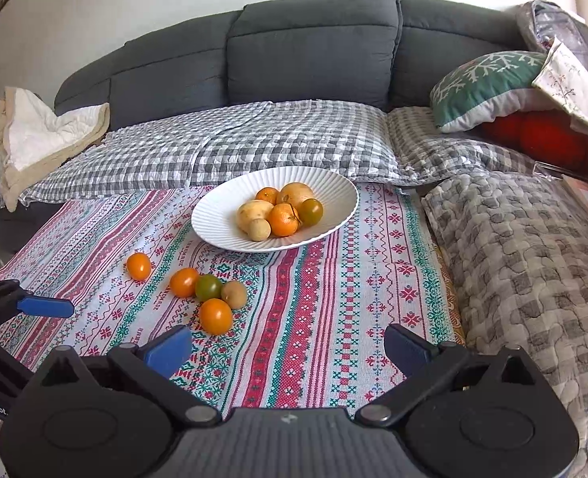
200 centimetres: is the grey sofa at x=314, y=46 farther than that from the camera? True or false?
false
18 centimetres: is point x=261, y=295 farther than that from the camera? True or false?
true
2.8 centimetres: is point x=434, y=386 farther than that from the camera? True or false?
true
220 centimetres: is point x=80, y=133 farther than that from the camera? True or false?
false
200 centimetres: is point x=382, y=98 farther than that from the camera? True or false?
false
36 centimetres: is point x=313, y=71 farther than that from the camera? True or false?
true
